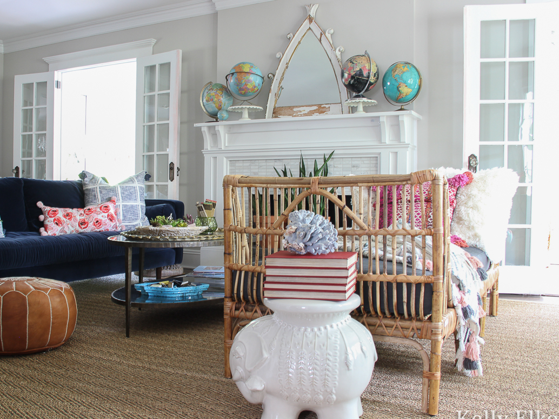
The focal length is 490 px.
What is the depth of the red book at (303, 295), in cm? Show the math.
Edge pixels: (264, 296), (351, 294)
Physical span ≈ 24.1 cm
Span in pixels = √((351 - 264)² + (296 - 294)²) = 87 px
Distance = focal length · physical span / span in pixels = 490 · 24.1 / 87 = 135.7 cm
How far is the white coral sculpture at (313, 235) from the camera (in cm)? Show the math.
Edge pixels: (283, 234), (337, 234)
Physical span ≈ 15.2 cm
Span in pixels = 337 - 283 = 54 px
Distance = focal length · physical span / span in pixels = 490 · 15.2 / 54 = 137.9 cm
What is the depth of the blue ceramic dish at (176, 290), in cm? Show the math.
Edge pixels: (134, 287), (208, 288)
Physical span ≈ 36.9 cm
Span in pixels = √((208 - 134)² + (288 - 287)²) = 74 px
Distance = focal length · physical span / span in pixels = 490 · 36.9 / 74 = 244.3 cm
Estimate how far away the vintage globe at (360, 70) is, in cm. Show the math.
Edge pixels: (342, 82), (377, 64)
Physical span ≈ 30.6 cm
Span in pixels = √((377 - 342)² + (82 - 64)²) = 39 px
Distance = focal length · physical span / span in pixels = 490 · 30.6 / 39 = 384.5 cm
